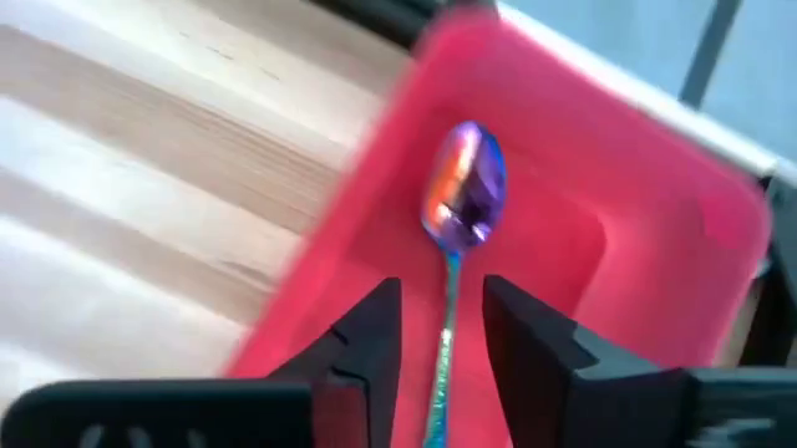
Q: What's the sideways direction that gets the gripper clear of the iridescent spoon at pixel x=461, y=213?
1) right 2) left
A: 2)
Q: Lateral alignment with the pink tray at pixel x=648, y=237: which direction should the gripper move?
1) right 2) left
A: 1)
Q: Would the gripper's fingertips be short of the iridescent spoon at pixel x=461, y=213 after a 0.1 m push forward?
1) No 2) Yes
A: 1)
